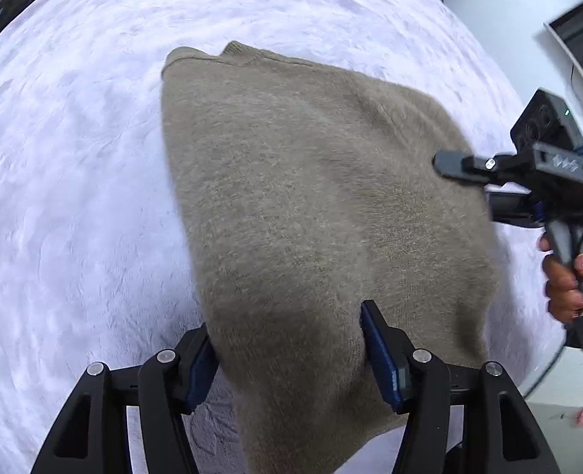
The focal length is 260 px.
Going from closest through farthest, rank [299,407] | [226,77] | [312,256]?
[299,407], [312,256], [226,77]

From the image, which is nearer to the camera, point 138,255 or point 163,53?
point 138,255

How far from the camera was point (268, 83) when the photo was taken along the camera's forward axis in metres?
0.165

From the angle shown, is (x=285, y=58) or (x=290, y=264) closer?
(x=290, y=264)

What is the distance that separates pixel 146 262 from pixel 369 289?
0.131 m

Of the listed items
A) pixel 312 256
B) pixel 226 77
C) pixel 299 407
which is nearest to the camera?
pixel 299 407

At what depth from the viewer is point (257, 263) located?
108 millimetres

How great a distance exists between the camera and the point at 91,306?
121 mm

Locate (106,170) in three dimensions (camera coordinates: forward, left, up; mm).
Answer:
(142, 132, 47)

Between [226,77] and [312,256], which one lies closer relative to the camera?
[312,256]

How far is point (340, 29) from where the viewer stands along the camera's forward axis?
21.8cm

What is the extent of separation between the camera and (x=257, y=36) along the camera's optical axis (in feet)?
0.650

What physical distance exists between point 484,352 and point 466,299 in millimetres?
55

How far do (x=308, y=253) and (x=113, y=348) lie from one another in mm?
134

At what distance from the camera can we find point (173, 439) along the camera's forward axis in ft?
0.131

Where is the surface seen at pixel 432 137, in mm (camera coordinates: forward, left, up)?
(188, -123, 88)

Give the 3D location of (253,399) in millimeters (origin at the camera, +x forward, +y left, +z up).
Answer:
(90, 16, -67)

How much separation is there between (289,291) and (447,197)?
141 millimetres

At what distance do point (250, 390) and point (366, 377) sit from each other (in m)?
0.053

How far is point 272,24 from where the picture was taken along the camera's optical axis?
200 millimetres

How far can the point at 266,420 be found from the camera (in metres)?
0.086

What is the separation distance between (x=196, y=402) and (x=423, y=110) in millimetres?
272

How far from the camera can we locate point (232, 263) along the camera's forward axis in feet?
0.349
